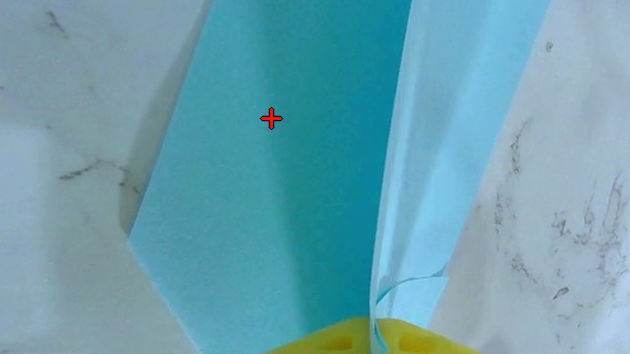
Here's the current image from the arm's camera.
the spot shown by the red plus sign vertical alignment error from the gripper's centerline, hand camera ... Up by 1.4 inches.
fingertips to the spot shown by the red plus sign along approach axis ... 1.0 inches.
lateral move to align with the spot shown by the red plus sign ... Left by 0.8 inches.
